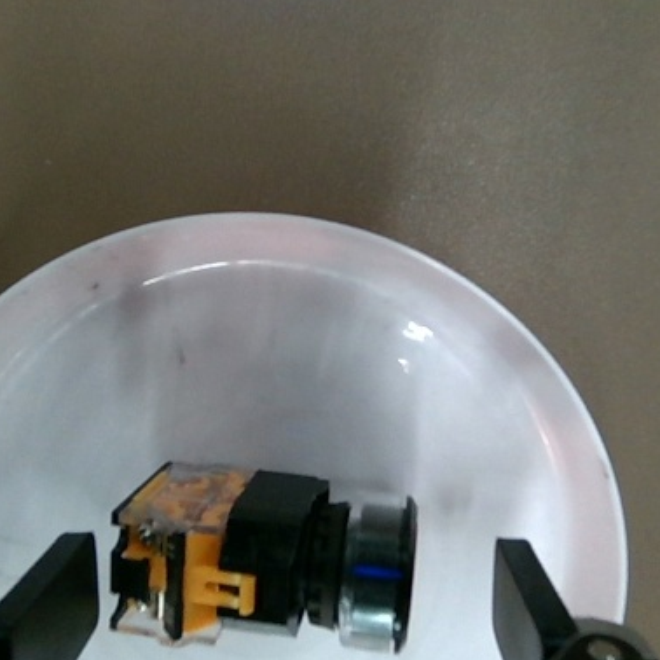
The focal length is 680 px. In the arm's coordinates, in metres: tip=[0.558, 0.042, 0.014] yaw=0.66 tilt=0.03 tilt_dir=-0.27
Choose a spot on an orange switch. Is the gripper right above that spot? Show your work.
Orange switch: pixel (262, 575)
Where the gripper would land: (302, 554)
Gap right in the image ~ -0.007 m
Gap up in the image ~ 0.006 m (measured in the arm's xy plane; from this camera angle, the point appears below the landing spot)
Image right, in the arm's axes = (cos(yaw), sin(yaw)) = (cos(0.66), sin(0.66)) = (0.790, 0.613)
Image up, in the arm's axes = (-sin(yaw), cos(yaw)) = (-0.613, 0.790)
Move = gap right * image right + gap up * image up = -0.007 * (0.790, 0.613) + 0.006 * (-0.613, 0.790) = (-0.009, 0.000) m
Target = tip + move = (0.558, 0.042) + (-0.009, 0.000) = (0.549, 0.042) m
Length of the move = sqrt((-0.009)**2 + 0.000**2) = 0.009 m
Lined up (within 0.02 m)? 0.009 < 0.02, so yes
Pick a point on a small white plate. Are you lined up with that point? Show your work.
Small white plate: pixel (238, 322)
Where the gripper would land: (302, 554)
Gap right in the image ~ -0.015 m
Gap up in the image ~ 0.054 m
Image right, in the arm's axes = (cos(yaw), sin(yaw)) = (cos(0.66), sin(0.66)) = (0.790, 0.613)
Image up, in the arm's axes = (-sin(yaw), cos(yaw)) = (-0.613, 0.790)
Move = gap right * image right + gap up * image up = -0.015 * (0.790, 0.613) + 0.054 * (-0.613, 0.790) = (-0.045, 0.033) m
Target = tip + move = (0.558, 0.042) + (-0.045, 0.033) = (0.513, 0.075) m
Length of the move = sqrt((-0.045)**2 + 0.033**2) = 0.056 m
Lined up (within 0.02 m)? 0.056 >= 0.02, so no
